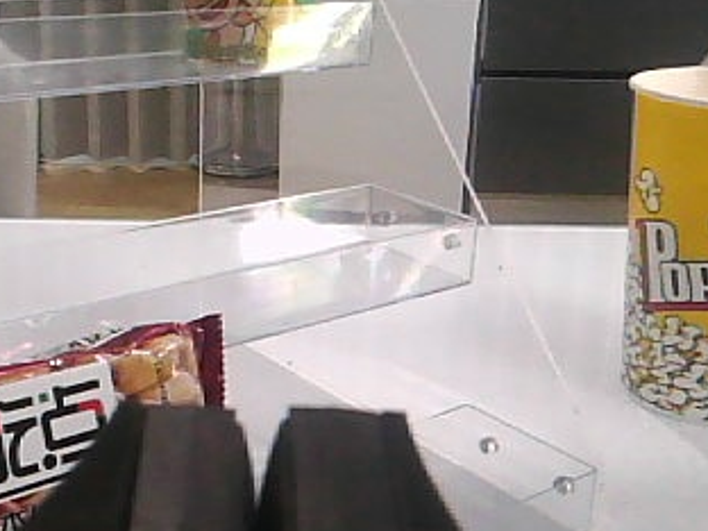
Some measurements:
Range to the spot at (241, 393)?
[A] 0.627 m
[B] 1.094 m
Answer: [A]
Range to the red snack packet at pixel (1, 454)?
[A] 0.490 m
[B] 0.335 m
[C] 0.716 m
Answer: [B]
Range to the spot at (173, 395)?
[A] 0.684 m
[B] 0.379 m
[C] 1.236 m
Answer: [B]
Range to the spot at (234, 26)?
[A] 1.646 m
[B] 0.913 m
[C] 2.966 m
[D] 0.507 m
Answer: [D]
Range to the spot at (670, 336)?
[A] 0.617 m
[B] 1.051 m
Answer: [A]
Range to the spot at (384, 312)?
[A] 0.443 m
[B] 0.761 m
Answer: [B]
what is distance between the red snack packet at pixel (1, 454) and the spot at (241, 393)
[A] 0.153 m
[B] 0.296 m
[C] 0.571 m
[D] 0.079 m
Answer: [B]
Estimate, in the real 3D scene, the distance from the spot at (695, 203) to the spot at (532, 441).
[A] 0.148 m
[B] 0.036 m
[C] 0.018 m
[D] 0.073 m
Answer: [A]
